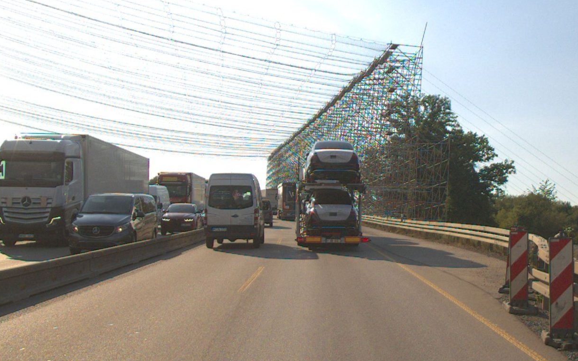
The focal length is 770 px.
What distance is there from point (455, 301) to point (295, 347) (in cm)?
492

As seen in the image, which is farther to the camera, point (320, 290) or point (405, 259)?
point (405, 259)

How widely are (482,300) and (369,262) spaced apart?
9.02m

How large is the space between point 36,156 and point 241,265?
11.2 meters

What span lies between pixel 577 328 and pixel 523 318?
0.97 metres

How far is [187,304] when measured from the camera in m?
12.0

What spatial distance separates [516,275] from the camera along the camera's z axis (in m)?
11.7

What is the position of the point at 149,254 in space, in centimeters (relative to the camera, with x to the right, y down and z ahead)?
(-397, 202, 2224)

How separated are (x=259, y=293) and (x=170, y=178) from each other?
47.5 m

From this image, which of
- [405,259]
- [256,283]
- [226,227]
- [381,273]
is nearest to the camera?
[256,283]

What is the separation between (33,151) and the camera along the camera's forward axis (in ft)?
90.3

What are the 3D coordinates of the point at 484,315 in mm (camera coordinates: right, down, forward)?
(2827, 1861, 10889)

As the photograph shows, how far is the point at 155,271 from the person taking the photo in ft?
60.0

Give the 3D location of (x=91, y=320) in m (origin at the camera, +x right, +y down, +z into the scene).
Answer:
(-2.62, 1.78, 10.39)

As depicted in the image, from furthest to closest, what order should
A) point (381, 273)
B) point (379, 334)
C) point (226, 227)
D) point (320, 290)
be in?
point (226, 227) → point (381, 273) → point (320, 290) → point (379, 334)

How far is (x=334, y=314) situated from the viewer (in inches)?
433

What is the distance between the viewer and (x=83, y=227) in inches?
937

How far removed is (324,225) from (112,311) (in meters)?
15.4

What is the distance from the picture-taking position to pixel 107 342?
8731mm

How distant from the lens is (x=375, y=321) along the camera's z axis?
404 inches

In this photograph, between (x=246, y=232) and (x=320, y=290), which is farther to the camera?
(x=246, y=232)

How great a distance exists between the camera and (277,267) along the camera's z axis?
19.2 m
